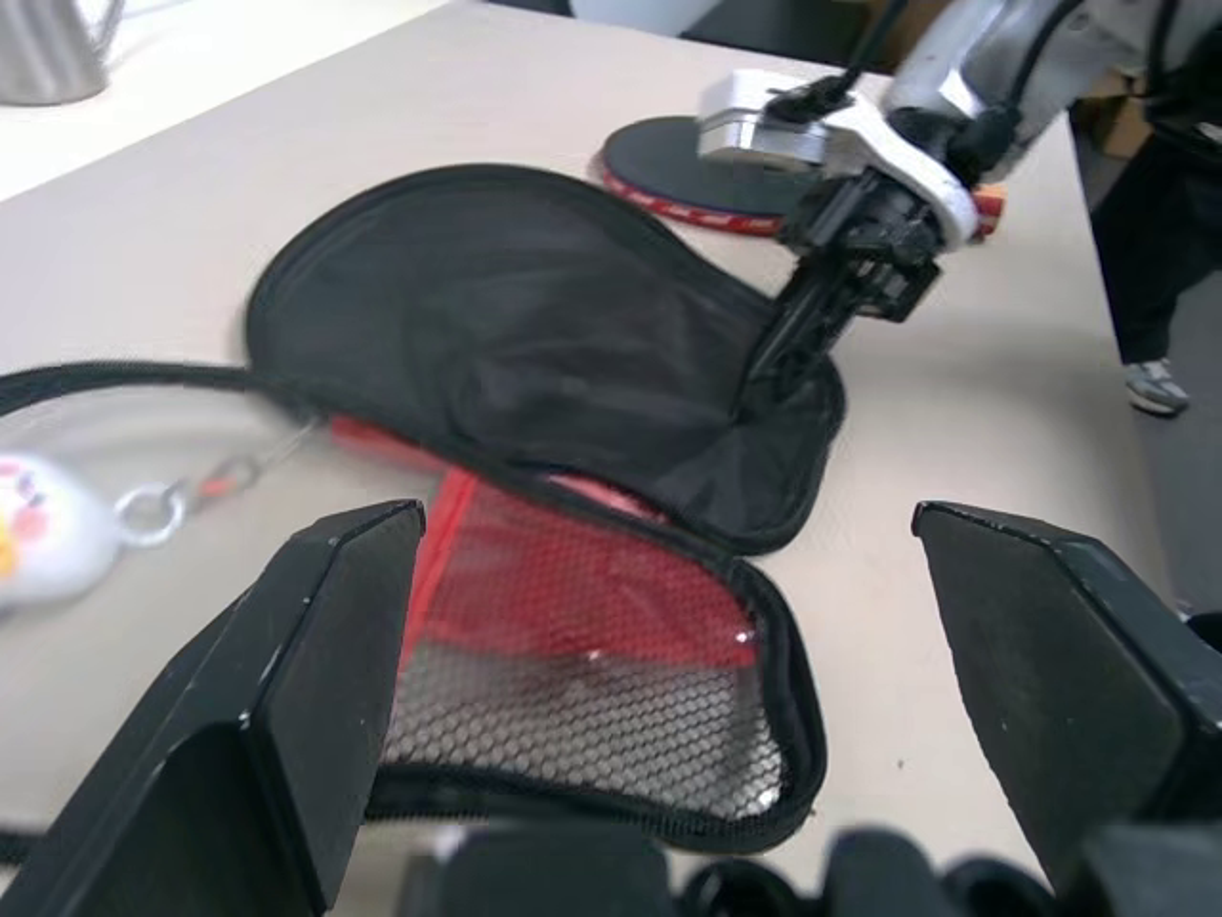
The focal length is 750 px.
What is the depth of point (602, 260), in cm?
39.8
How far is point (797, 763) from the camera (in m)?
0.206
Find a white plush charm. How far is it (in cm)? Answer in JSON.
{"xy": [62, 535], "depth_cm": 23.7}
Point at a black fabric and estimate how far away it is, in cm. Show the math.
Location: (503, 310)
Opposite edges: (289, 244), (836, 427)
Span in pixels = sqrt((836 - 289)^2 + (427 - 244)^2) = 577 px
Real span ≈ 28.0 cm
Distance from the camera = focal length * real span / span in pixels = 750 * 28.0 / 577 = 36.4 cm
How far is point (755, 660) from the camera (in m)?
0.229
